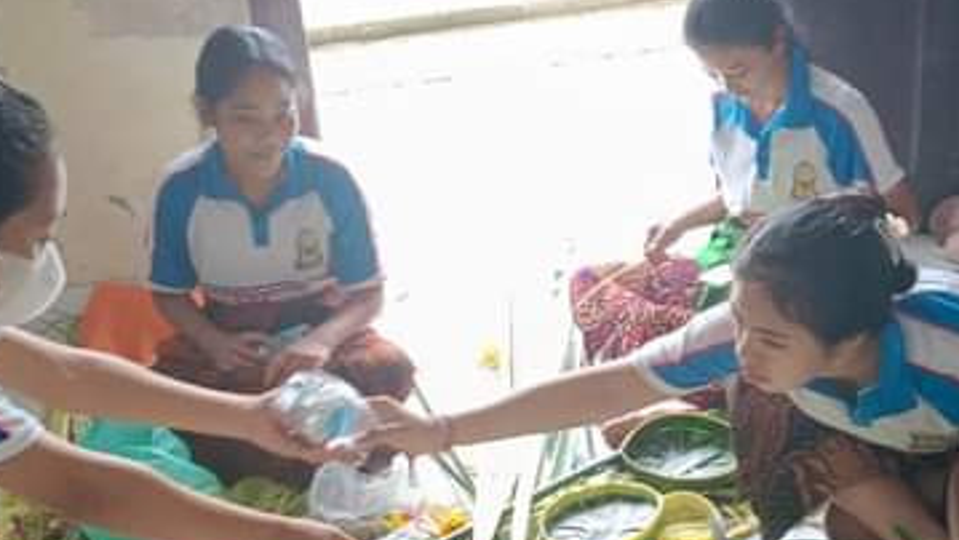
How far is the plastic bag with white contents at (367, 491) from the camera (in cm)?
279.7
